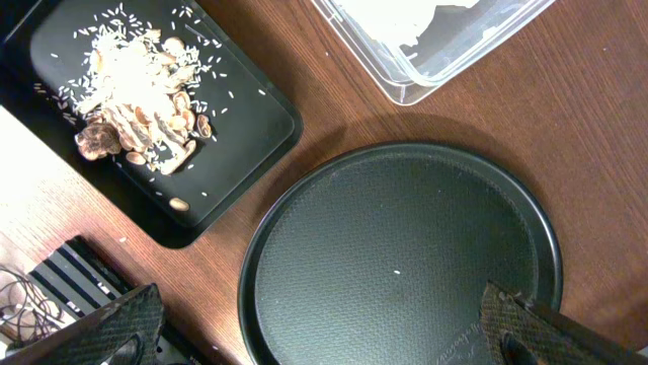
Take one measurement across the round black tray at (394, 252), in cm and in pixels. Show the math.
True span ≈ 34.5 cm
Opposite edges: (246, 253), (560, 253)
Span in the image = 560 − 246 = 314 px
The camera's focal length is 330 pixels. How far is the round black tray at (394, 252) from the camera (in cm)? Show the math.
Distance = focal length × true span ÷ span in the image = 330 × 34.5 ÷ 314 = 36.3 cm
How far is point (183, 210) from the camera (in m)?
0.350
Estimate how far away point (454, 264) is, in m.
0.379
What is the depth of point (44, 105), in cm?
32.1
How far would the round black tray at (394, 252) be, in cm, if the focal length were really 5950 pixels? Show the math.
Distance = focal length × true span ÷ span in the image = 5950 × 34.5 ÷ 314 = 653.7 cm
